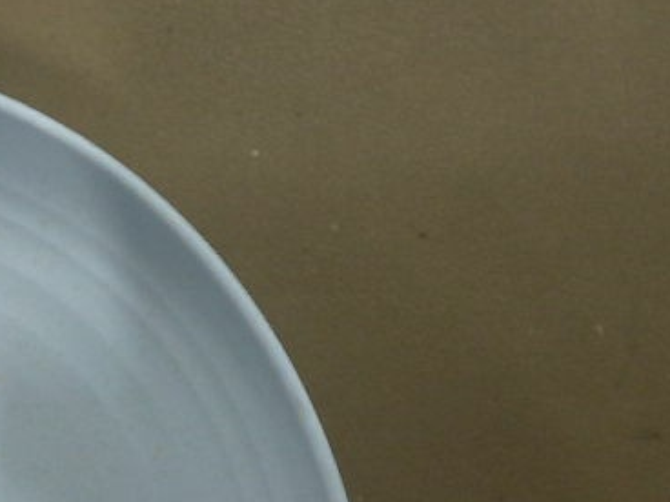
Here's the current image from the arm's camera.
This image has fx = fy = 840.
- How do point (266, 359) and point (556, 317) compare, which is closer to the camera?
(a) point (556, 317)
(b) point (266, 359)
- (b) point (266, 359)
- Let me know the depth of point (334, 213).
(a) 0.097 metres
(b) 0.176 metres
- (b) 0.176 metres
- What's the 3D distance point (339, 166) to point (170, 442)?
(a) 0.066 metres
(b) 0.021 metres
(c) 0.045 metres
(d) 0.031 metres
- (a) 0.066 metres
